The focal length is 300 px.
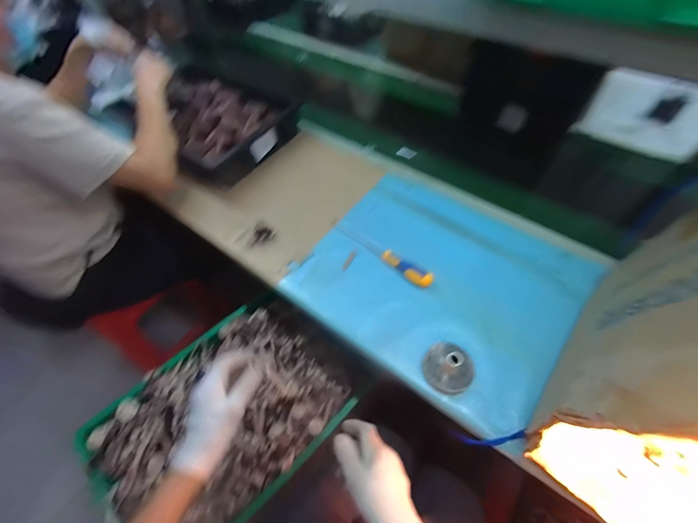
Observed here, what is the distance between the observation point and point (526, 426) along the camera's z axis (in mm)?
444

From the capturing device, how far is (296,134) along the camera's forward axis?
2.810ft

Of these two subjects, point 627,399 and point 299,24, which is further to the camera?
point 299,24

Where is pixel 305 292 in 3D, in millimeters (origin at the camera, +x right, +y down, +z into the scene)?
(-85, 60, 585)

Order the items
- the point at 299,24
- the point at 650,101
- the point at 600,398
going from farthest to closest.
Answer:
1. the point at 299,24
2. the point at 650,101
3. the point at 600,398

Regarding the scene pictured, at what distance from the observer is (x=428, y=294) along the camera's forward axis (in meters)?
0.59

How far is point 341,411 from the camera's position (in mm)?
654

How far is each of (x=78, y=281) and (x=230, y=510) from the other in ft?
2.05

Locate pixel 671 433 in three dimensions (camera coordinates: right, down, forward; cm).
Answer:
(25.6, 13.6, 24.1)

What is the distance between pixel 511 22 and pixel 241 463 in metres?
0.98

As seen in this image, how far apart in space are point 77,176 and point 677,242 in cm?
101.8

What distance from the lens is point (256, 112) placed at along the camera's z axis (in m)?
0.82

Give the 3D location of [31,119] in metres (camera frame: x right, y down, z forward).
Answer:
(-0.546, -0.244, 0.523)

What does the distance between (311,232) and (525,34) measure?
1.931ft

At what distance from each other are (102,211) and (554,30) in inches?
39.92

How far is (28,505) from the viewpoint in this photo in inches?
42.86

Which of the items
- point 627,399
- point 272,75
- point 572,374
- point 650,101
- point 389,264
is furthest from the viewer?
point 272,75

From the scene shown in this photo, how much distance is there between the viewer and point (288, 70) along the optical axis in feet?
5.29

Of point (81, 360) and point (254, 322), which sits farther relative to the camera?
point (81, 360)

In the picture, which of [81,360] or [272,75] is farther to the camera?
[272,75]

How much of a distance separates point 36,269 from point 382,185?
79.4 centimetres

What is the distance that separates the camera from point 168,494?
15.04 inches

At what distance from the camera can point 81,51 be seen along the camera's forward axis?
0.81 meters
